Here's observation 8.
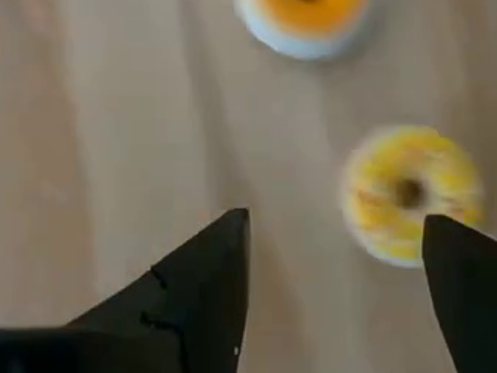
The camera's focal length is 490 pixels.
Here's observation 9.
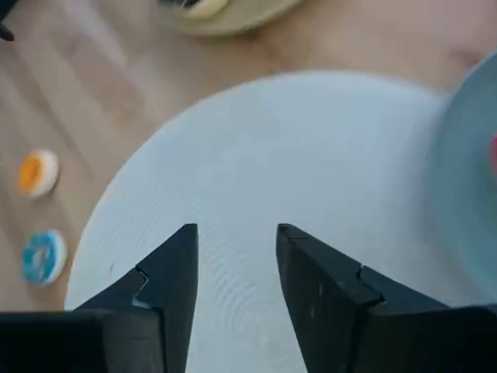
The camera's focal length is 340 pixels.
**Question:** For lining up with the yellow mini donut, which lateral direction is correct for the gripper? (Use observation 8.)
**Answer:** Right

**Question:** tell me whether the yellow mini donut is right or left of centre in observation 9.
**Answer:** Left

